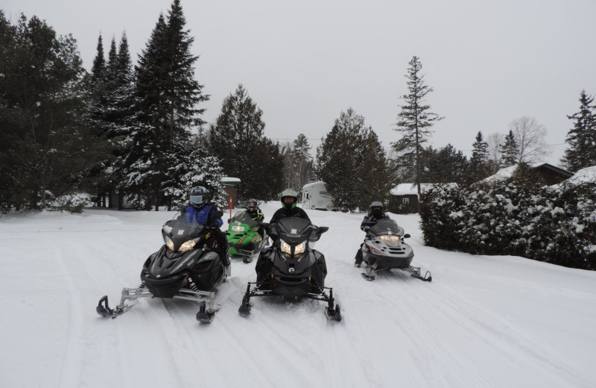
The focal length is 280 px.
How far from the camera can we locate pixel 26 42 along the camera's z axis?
40.2ft

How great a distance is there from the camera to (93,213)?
51.7 feet

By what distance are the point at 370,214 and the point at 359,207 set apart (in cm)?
1795

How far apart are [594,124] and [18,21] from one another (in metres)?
50.2

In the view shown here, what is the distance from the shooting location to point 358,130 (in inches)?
1095

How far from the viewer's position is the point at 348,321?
12.3ft

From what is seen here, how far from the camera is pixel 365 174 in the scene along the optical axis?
2361 cm

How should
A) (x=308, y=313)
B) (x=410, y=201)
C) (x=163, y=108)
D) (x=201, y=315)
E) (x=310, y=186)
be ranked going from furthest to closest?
(x=410, y=201), (x=310, y=186), (x=163, y=108), (x=308, y=313), (x=201, y=315)

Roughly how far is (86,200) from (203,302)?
14377 mm

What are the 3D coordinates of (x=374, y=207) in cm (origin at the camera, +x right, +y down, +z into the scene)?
(189, 34, 692)

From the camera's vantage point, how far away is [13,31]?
40.2 feet

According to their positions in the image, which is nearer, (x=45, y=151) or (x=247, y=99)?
(x=45, y=151)

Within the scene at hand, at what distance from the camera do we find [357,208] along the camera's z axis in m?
26.4

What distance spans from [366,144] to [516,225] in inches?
777

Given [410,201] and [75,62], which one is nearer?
[75,62]

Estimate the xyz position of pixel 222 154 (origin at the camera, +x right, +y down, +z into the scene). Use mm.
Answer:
(-7342, -3797, 27203)

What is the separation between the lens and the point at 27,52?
1178cm

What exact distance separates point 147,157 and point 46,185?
7118 millimetres

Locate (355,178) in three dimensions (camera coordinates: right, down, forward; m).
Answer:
(5.12, -1.36, 24.86)

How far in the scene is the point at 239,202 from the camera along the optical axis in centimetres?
2748

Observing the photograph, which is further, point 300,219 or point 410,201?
point 410,201

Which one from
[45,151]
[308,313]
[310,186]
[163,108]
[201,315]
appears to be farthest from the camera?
[310,186]

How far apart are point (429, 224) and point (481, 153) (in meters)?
44.1
